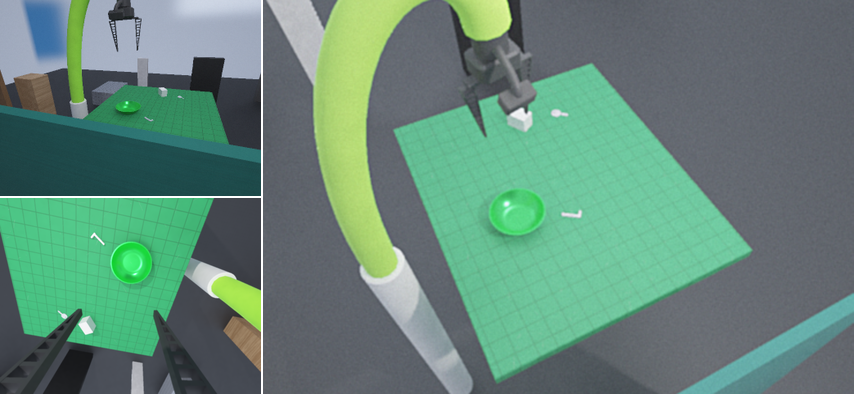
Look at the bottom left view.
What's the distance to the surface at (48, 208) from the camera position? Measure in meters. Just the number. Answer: 0.356
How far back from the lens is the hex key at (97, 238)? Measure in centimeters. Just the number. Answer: 37.7
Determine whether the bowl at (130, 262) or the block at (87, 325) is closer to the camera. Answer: bowl
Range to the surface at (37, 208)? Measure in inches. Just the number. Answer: 14.1
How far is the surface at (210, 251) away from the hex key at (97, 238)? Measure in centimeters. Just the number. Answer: 125.5
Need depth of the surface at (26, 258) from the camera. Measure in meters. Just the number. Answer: 0.421
